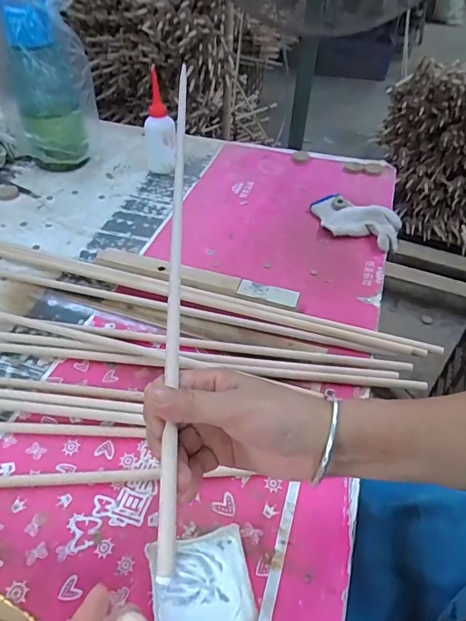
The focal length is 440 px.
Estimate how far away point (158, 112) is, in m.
0.779
